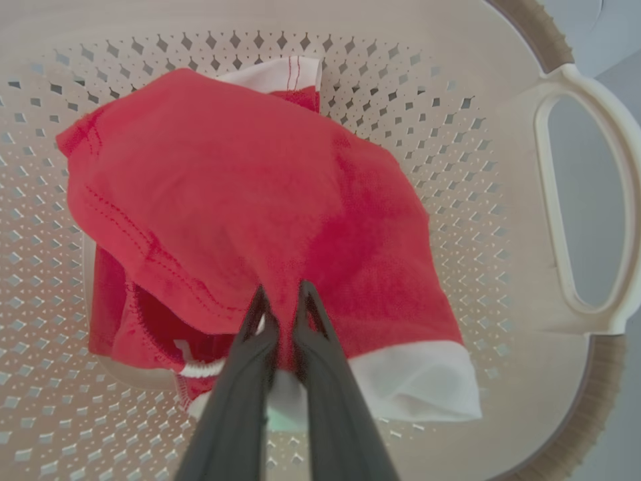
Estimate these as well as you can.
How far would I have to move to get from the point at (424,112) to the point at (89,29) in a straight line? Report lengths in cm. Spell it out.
sixteen centimetres

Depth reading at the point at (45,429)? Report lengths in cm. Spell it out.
sixteen centimetres

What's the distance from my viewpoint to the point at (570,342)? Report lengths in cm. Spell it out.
twelve centimetres

